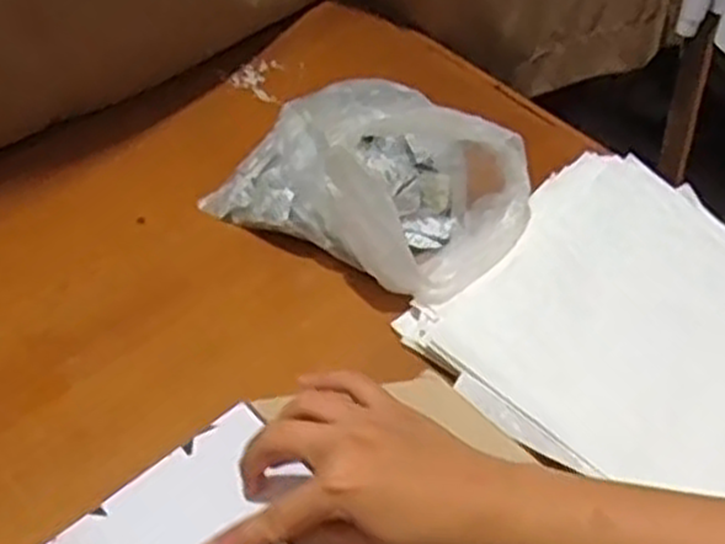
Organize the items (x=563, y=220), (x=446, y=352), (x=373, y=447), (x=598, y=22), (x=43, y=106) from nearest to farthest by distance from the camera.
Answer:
(x=373, y=447), (x=446, y=352), (x=563, y=220), (x=43, y=106), (x=598, y=22)

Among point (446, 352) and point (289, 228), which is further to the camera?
point (289, 228)

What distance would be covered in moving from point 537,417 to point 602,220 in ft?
0.64

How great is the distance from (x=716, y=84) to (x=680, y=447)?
1.31 meters

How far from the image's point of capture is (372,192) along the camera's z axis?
65.4cm

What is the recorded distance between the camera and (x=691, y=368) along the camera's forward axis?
640 mm

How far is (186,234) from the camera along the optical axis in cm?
75.9

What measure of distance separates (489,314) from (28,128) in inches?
18.11

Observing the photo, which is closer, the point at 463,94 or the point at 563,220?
the point at 563,220

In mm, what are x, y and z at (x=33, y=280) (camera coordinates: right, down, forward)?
(-267, 6, 728)

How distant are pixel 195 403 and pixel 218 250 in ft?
0.48

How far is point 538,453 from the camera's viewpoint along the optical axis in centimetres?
59.5

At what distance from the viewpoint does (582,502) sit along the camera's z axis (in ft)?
1.30

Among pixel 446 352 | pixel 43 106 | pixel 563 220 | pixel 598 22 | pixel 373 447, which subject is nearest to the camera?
pixel 373 447

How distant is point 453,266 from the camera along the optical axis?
70.0cm

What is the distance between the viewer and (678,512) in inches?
15.12

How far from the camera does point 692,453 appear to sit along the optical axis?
594mm

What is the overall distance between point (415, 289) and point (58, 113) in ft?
1.27

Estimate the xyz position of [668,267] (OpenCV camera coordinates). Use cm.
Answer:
(24.1, -0.3, 69.4)

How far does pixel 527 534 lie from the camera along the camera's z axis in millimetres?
392

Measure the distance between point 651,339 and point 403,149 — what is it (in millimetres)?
265

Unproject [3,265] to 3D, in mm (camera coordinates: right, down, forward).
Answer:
(-297, -6, 742)
